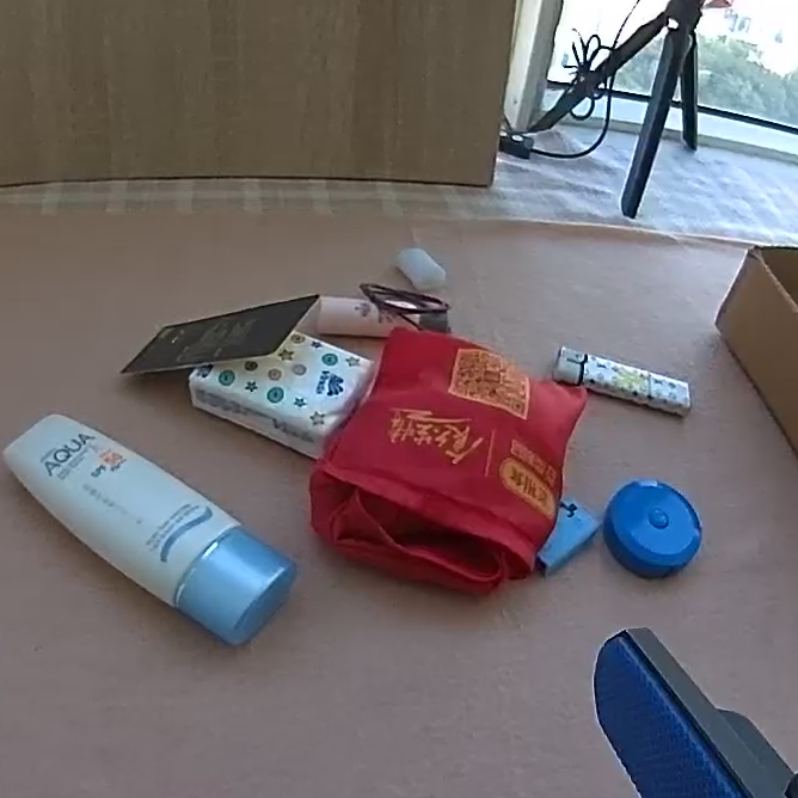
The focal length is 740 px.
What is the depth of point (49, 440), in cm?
32.5
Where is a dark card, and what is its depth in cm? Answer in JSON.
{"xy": [252, 331], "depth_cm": 35.7}
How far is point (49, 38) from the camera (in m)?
0.45
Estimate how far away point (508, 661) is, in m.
0.28
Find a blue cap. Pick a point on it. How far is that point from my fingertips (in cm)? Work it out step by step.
Where the fingertips would meet: at (291, 602), depth ≈ 13.1 cm
Blue cap: at (239, 578), depth ≈ 27.6 cm
Ahead = object depth − fingertip depth = 27.6 − 13.1 = 14.5 cm
Right of the fingertips ≈ -2.0 cm
Down from the fingertips ≈ 2.9 cm
Straight-line distance = √(ahead² + right² + down²) = √(14.5² + (-2.0)² + 2.9²) = 14.9 cm
